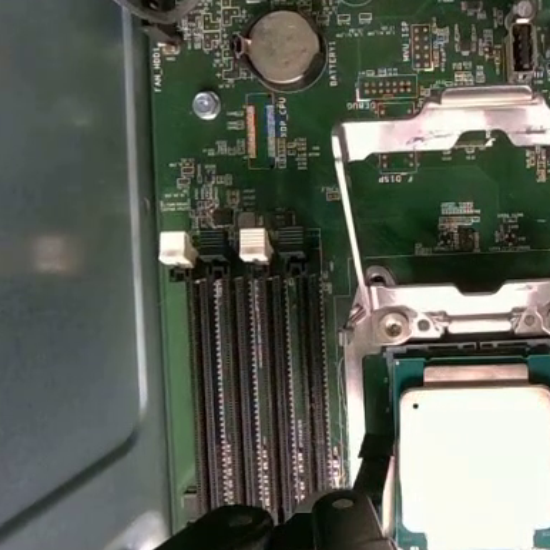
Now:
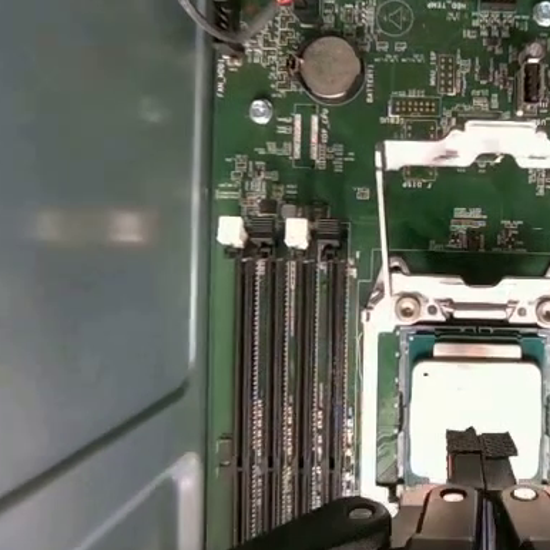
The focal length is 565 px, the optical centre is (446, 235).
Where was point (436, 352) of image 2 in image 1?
[427, 378]
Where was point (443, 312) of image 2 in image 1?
[437, 327]
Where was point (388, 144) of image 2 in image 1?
[348, 127]
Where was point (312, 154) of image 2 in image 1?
[270, 151]
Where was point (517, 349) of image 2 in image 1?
[524, 369]
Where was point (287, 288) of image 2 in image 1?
[251, 311]
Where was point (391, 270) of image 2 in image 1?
[370, 281]
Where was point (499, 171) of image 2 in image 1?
[491, 155]
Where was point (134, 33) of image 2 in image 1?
[24, 12]
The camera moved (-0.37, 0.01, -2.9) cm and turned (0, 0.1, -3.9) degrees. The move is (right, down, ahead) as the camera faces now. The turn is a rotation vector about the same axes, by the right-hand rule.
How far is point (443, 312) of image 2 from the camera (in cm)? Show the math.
In image 1: (437, 327)
Lens distortion: small
Corrected for the turn = (437, 327) rotated by (0, -0.1, 3.9) degrees = (430, 326)
Shift in y = 326 - 312 = 14 px
Pixels from centre = 326 - 235 = 91 px
Depth = (focal length * move down - pixels from centre * move ahead) / shift = (565 * 0.01 - 91 * (-2.9)) / 14 = (5.65 - (-263.9)) / 14 = 269.55 / 14 = 19.3 cm
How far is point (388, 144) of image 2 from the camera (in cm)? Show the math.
In image 1: (348, 127)
Lens distortion: small
Corrected for the turn = (348, 127) rotated by (0, -0.1, 3.9) degrees = (355, 121)
Shift in x = 355 - 388 = -33 px
Pixels from centre = 355 - 446 = -91 px
Depth = (focal length * move right - pixels from centre * move ahead) / shift = (565 * (-0.37) - (-91) * (-2.9)) / (-33) = (-209.05 - 263.9) / (-33) = -472.95 / (-33) = 14.3 cm
